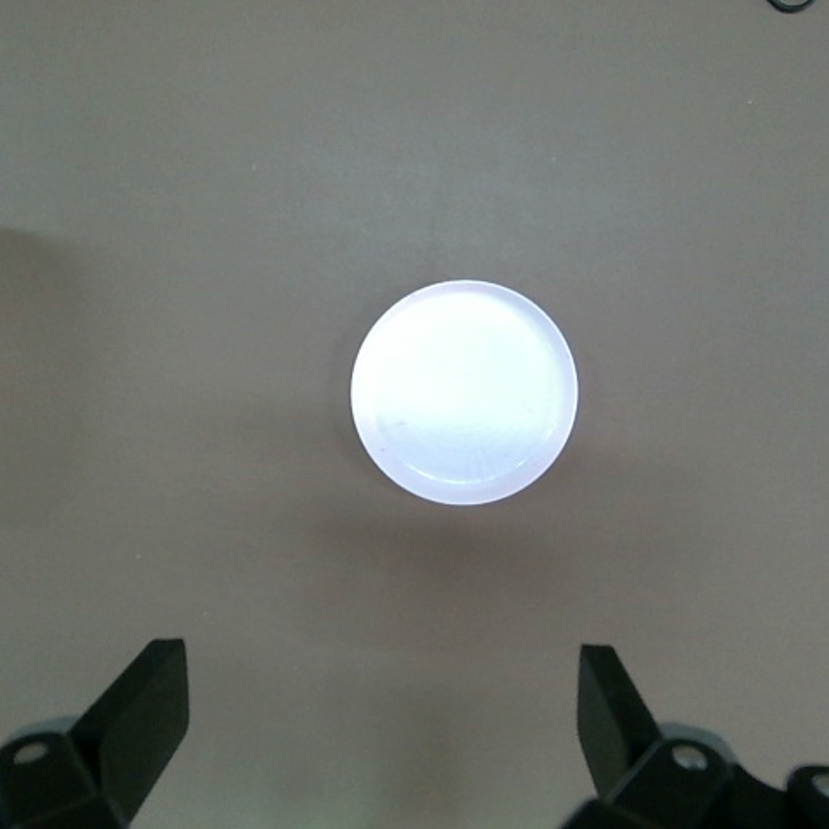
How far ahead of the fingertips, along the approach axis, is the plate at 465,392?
15.9 inches
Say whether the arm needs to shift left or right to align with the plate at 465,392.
Right
